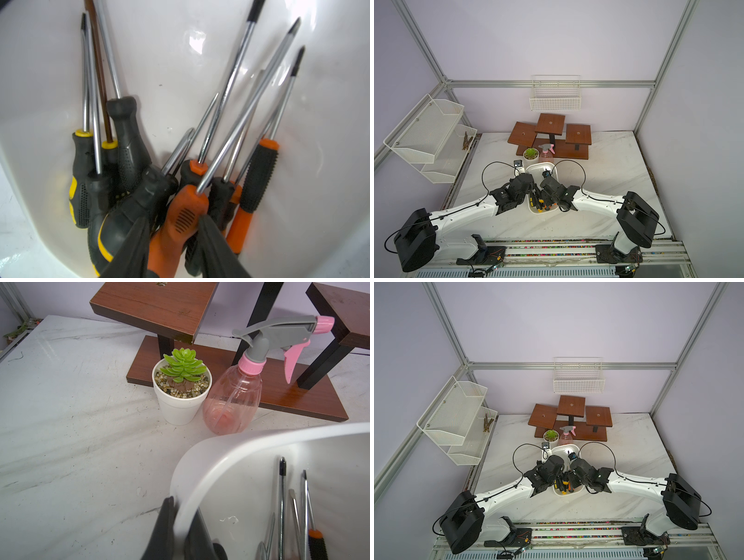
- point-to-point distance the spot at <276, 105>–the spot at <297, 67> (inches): 0.8
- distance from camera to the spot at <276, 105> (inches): 4.0
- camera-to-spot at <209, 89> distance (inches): 4.1
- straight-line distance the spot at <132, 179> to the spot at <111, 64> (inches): 3.0
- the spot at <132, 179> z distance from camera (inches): 4.3
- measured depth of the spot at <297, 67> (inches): 3.6
